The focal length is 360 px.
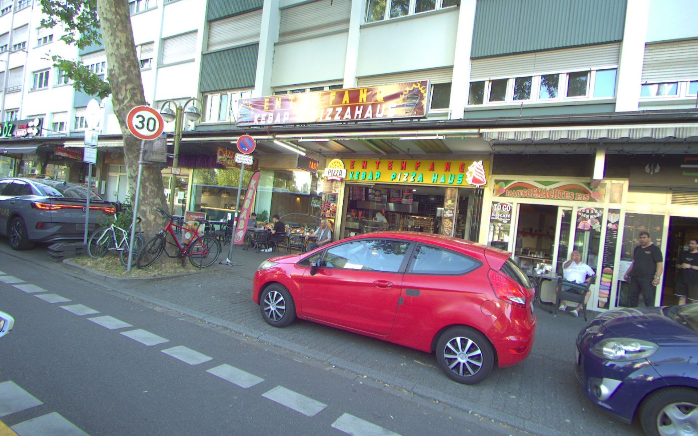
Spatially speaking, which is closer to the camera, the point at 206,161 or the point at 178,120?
the point at 178,120

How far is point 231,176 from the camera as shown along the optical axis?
1761 cm

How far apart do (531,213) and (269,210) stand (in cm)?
959

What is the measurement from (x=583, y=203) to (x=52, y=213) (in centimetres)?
1181

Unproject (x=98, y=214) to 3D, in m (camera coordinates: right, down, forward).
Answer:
(-5.35, -0.26, 7.60)

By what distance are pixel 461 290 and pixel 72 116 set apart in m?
24.1

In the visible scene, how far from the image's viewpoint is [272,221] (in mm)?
13372

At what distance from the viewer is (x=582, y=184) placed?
8158mm

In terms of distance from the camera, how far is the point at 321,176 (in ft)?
45.6

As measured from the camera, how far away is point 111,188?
1845cm

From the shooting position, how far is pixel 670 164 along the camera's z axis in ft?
24.2

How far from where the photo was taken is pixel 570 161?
27.2ft

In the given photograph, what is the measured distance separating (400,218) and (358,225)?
2233mm

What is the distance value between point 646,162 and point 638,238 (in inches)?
67.1

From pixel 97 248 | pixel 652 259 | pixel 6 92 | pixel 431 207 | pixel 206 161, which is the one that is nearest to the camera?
pixel 652 259

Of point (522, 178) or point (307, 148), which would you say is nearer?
point (522, 178)

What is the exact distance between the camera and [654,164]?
296 inches

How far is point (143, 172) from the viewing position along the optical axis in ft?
22.4

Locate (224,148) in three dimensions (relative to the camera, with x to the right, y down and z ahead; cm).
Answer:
(-458, -277, 1303)

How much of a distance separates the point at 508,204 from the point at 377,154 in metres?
3.93

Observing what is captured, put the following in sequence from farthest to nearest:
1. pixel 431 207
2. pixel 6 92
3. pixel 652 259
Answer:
pixel 6 92
pixel 431 207
pixel 652 259

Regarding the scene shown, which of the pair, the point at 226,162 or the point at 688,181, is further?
the point at 226,162

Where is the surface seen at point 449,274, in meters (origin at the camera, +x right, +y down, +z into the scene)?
(1.09, 0.49, 3.95)
